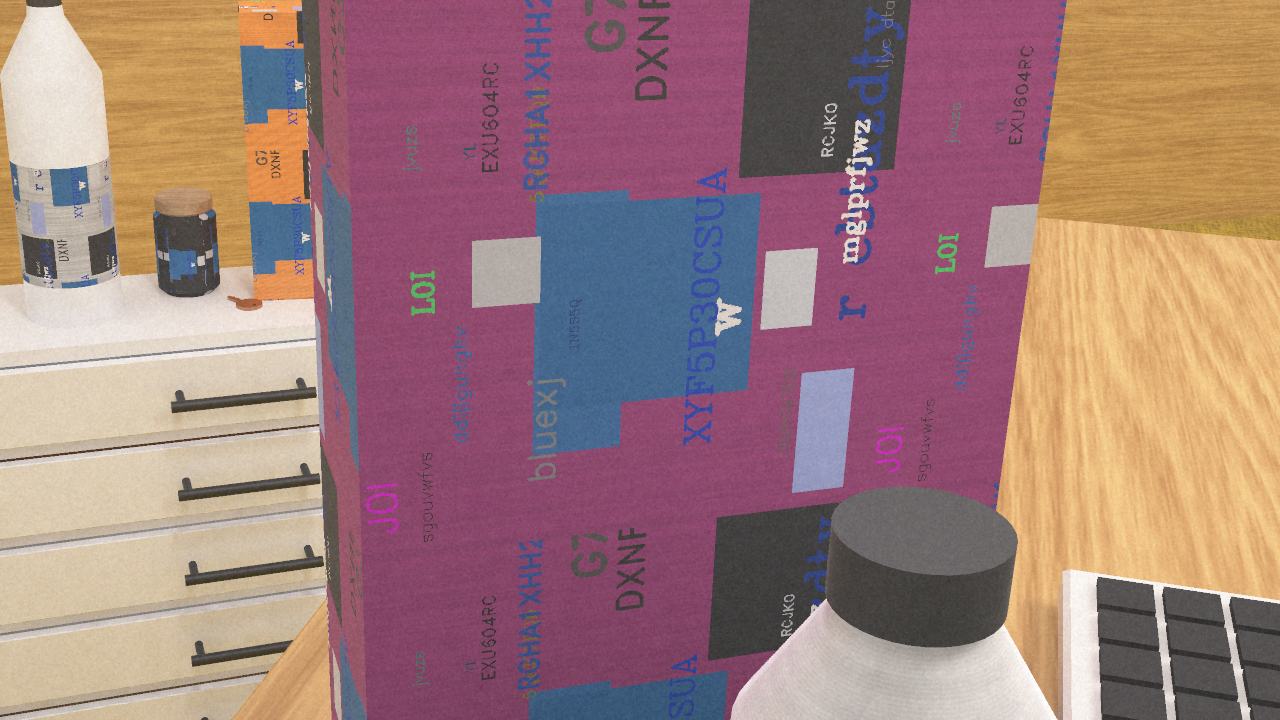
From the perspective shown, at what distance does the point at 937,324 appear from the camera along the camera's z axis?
35.1cm

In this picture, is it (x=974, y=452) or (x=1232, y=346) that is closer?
(x=974, y=452)

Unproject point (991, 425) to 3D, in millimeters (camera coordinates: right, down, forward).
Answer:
(80, 15, 366)

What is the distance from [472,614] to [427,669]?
16mm

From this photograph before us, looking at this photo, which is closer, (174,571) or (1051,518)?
(1051,518)

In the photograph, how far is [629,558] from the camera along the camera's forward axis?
0.348m

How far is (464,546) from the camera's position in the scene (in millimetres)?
334

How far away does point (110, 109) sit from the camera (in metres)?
2.697

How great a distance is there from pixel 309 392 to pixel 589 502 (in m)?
1.218

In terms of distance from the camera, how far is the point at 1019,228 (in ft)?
1.142

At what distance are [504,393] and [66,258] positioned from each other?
1270 mm

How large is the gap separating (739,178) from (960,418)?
0.271 ft

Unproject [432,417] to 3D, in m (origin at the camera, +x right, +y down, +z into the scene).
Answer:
(-0.041, 0.011, 0.320)

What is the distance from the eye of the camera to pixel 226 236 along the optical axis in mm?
2847

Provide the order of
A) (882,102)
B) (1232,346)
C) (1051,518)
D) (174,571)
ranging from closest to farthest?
(882,102)
(1051,518)
(1232,346)
(174,571)

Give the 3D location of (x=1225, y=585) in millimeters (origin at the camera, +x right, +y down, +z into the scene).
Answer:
(187, 72, 512)

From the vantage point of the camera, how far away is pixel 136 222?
2.782 metres

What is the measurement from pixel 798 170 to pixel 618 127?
0.040 meters

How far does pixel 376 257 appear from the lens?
0.304 m

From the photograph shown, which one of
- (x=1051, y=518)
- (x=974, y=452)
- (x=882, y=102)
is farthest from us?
(x=1051, y=518)

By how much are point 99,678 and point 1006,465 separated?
48.82 inches

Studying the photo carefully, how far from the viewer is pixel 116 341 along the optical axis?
4.875ft
